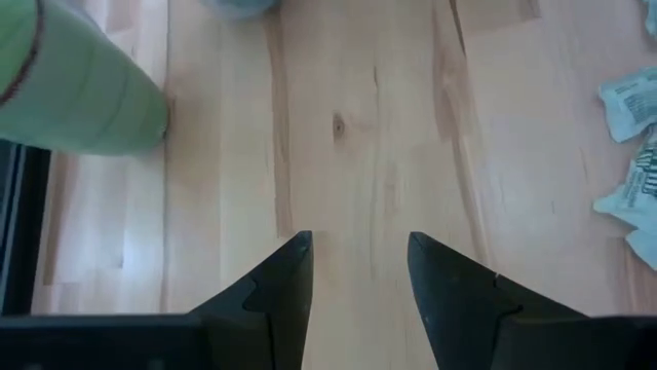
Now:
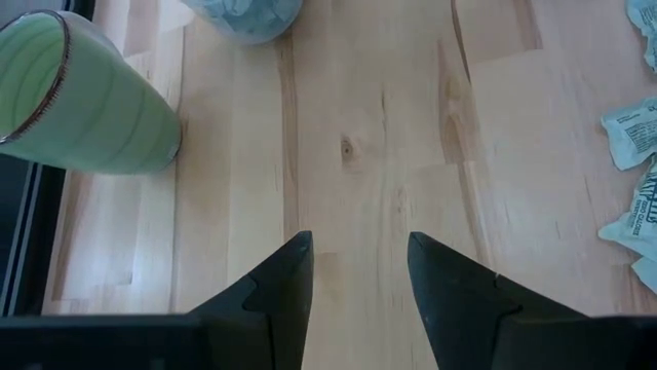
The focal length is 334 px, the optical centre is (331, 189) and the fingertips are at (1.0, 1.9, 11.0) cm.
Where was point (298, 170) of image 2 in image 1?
[289, 149]
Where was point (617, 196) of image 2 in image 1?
[613, 168]
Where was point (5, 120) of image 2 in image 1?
out of view
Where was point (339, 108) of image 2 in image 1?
[331, 84]
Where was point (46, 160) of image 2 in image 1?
[28, 141]
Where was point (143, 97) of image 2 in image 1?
[126, 74]
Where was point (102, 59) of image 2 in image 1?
[82, 34]
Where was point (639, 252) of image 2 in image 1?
[633, 224]
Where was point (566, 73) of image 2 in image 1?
[564, 43]
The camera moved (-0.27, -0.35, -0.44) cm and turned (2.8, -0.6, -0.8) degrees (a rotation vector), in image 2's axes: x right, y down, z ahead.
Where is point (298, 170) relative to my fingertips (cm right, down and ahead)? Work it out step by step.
Same point in image 1: (289, 149)
Lens distortion: small
With the camera's turn undone = (289, 149) rotated by (-2.8, 0.6, 0.8) degrees = (293, 165)
Disparity in x = 293 - 298 = -5 px, too small to triangulate
Depth ≈ 23.3 cm
Right of the camera = (x - centre x) × depth / focal length = (298 - 331) × 23.3 / 334 = -2.3 cm
Down from the camera = (y - centre y) × depth / focal length = (170 - 189) × 23.3 / 334 = -1.3 cm
Offset = (right, down, depth) - fingertips = (-2.3, -1.3, 23.3) - (1.0, 1.9, 11.0) = (-3.3, -3.2, 12.3) cm
Between the fingers? no
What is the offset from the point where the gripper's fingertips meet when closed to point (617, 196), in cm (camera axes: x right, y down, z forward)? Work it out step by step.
Same point in image 1: (613, 168)
Lens distortion: small
With the camera's turn undone = (613, 168) rotated by (-2.8, 0.6, 0.8) degrees = (619, 188)
Disparity in y = 188 - 196 = -8 px, too small to triangulate
Depth ≈ 16.9 cm
Right of the camera ≈ 14.7 cm
Down from the camera ≈ 0.4 cm
Offset = (right, down, depth) - fingertips = (14.7, 0.4, 16.9) - (1.0, 1.9, 11.0) = (13.7, -1.5, 5.9) cm
Between the fingers? no
